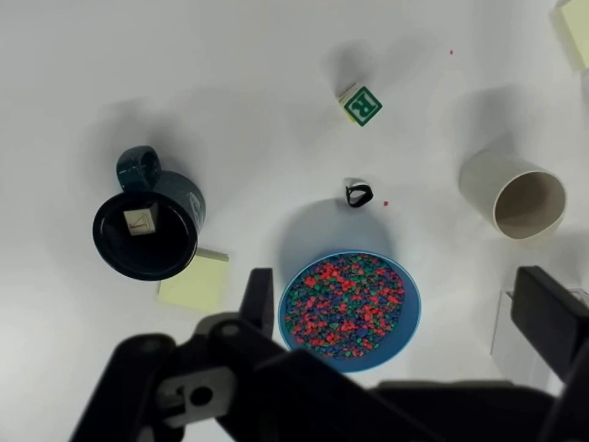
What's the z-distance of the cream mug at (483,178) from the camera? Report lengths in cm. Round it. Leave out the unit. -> 50
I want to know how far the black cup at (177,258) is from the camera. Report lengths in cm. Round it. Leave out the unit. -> 49
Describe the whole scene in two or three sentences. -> A white surface is seen from above, with black gripper parts along the bottom edge. On it are a dark mug with a lettered cube inside, a cream cup, another lettered cube with a green face, and a blue bowl full of small red, green and blue pieces. There are also pale yellow paper squares and a small black loop-shaped object.
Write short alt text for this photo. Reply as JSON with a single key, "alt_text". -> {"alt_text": "View from above of a white table with a dark mug, a cream cup, lettered cubes and a blue bowl of small colourful pieces, with black gripper parts in front."}
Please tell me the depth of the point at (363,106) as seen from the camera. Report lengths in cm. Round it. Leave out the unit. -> 47
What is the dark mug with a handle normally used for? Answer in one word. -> Drinking
